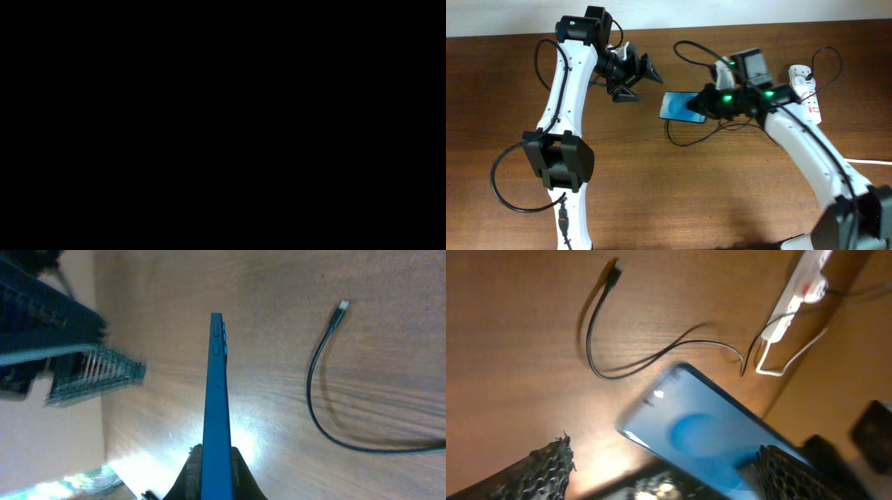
| the charger at x=612, y=278 z-depth | 23.0cm |
| the charger at x=612, y=278 left/right from fingers | left by 5.7cm |
